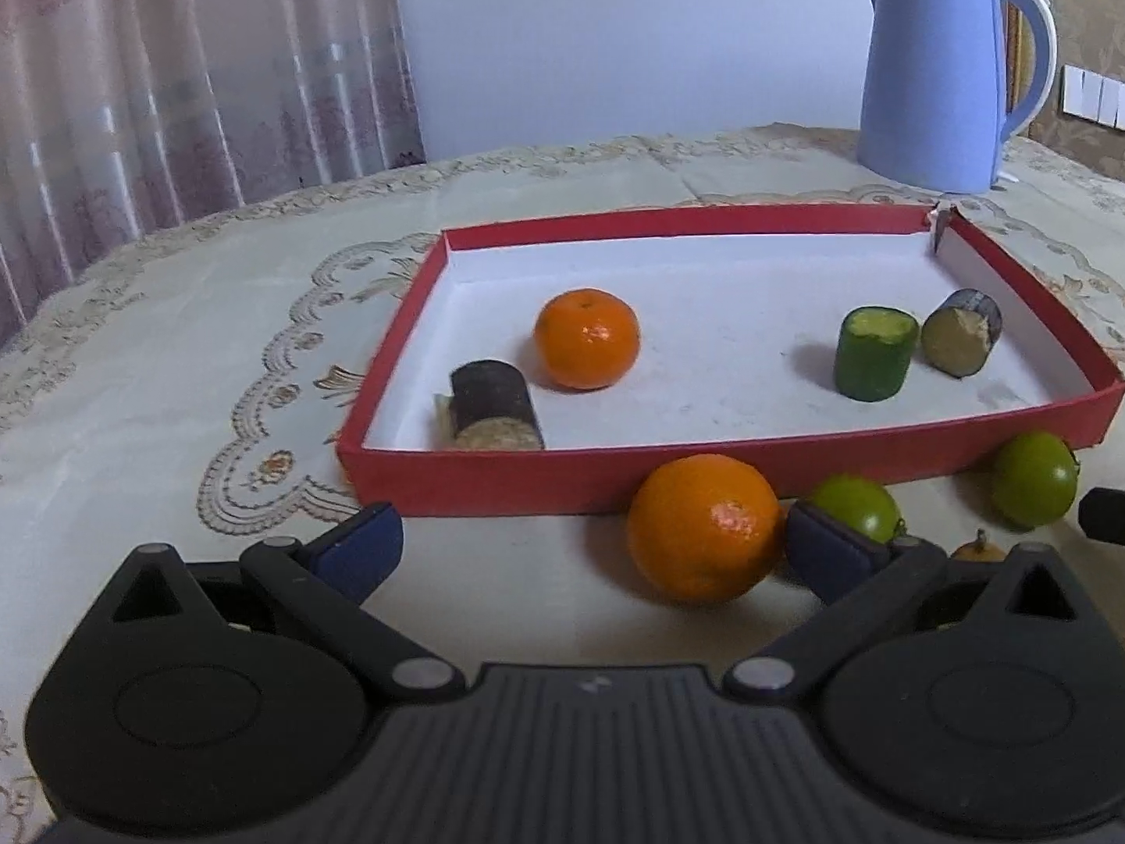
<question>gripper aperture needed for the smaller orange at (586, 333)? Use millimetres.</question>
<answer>41</answer>
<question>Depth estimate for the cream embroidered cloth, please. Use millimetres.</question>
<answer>260</answer>
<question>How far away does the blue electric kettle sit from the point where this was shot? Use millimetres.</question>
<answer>430</answer>
